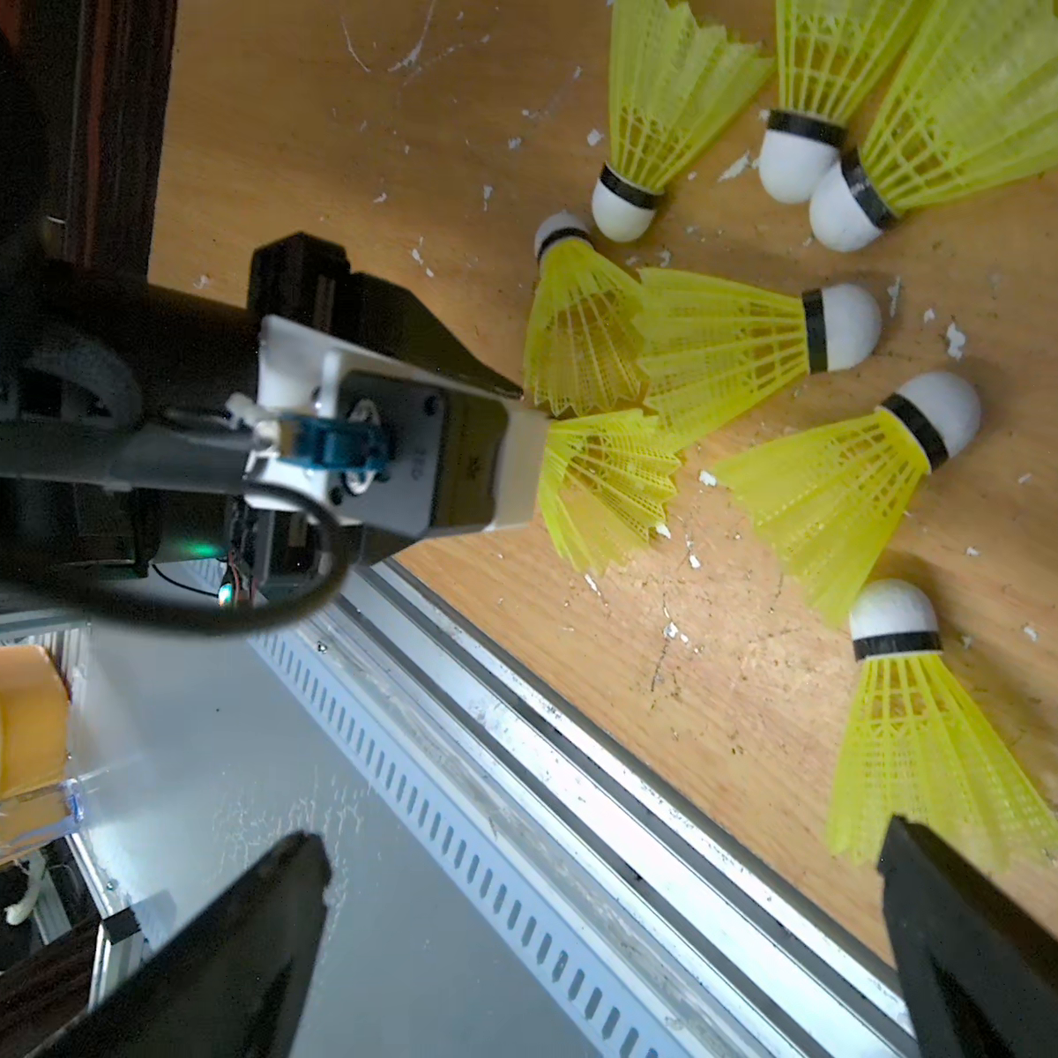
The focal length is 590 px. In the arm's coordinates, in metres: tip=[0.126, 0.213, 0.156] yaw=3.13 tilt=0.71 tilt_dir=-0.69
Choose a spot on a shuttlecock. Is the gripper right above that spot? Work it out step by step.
Shuttlecock: at (923, 742)
Where the gripper would land: (813, 659)
Gap right in the image ≈ 0.037 m
Gap up in the image ≈ -0.013 m
Image right, in the arm's axes = (cos(yaw), sin(yaw)) = (cos(3.13), sin(3.13)) = (-1.000, 0.012)
Image up, in the arm's axes = (-sin(yaw), cos(yaw)) = (-0.012, -1.000)
Move = gap right * image right + gap up * image up = 0.037 * (-1.000, 0.012) + (-0.013) * (-0.012, -1.000) = (-0.037, 0.013) m
New position = tip + move = (0.126, 0.213) + (-0.037, 0.013) = (0.089, 0.226) m
Distance to move = sqrt((-0.037)^2 + 0.013^2) = 0.039 m
Lined up (within 0.02 m)? 0.039 >= 0.02, so no
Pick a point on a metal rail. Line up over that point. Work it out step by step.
Metal rail: at (465, 778)
Where the gripper would land: (813, 659)
Gap right in the image ≈ -0.181 m
Gap up in the image ≈ -0.087 m
Image right, in the arm's axes = (cos(yaw), sin(yaw)) = (cos(3.13), sin(3.13)) = (-1.000, 0.012)
Image up, in the arm's axes = (-sin(yaw), cos(yaw)) = (-0.012, -1.000)
Move = gap right * image right + gap up * image up = -0.181 * (-1.000, 0.012) + (-0.087) * (-0.012, -1.000) = (0.182, 0.085) m
New position = tip + move = (0.126, 0.213) + (0.182, 0.085) = (0.308, 0.298) m
Distance to move = sqrt(0.182^2 + 0.085^2) = 0.201 m
Lined up before the move (within 0.02 m)? 0.201 >= 0.02, so no
